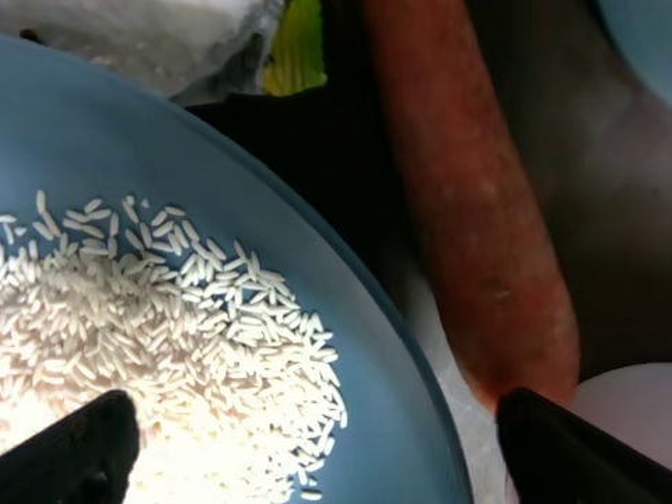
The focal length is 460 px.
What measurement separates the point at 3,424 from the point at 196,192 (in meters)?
0.090

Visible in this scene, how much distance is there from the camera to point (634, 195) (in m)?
0.116

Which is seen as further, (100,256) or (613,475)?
(100,256)

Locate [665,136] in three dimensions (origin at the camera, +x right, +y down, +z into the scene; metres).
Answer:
(0.079, -0.028, 0.113)

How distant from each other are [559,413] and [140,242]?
101 millimetres

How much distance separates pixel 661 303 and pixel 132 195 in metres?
0.139

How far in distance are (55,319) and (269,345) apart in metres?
0.057

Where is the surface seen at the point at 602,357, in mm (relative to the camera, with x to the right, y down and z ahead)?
(73, 29, 127)

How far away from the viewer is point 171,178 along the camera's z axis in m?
0.098

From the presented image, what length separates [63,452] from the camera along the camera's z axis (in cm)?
7.0

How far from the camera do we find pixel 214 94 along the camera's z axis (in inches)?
3.81

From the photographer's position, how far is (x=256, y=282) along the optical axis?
0.382 ft

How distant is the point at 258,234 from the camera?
10.8 centimetres

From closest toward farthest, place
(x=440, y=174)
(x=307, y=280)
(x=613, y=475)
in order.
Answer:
1. (x=613, y=475)
2. (x=440, y=174)
3. (x=307, y=280)

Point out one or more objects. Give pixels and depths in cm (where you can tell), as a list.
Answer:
- dark blue plate (282, 210)
- orange carrot (478, 210): 9.3 cm

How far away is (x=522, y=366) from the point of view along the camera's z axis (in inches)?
3.82

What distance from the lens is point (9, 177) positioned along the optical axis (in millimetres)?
108

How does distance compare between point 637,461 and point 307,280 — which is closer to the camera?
point 637,461
